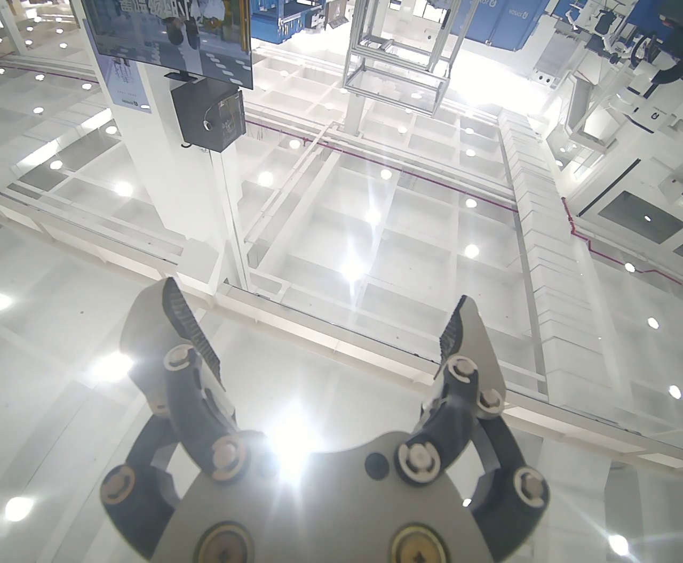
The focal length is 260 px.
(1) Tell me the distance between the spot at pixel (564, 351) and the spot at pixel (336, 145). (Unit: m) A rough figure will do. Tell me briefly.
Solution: About 4.3 meters.
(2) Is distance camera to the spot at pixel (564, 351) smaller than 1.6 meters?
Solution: No.
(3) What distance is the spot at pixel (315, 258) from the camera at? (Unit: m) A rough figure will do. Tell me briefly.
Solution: The depth is 3.4 meters.
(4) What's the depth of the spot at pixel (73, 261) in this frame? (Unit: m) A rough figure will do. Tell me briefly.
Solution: Estimated at 3.1 meters.
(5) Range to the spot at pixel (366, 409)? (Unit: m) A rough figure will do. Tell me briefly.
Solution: It's 2.8 meters away.
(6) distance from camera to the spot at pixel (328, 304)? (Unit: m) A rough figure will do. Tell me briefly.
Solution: Looks like 2.9 meters.
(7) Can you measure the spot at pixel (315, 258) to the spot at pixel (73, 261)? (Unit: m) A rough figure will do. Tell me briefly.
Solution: Approximately 3.2 meters.
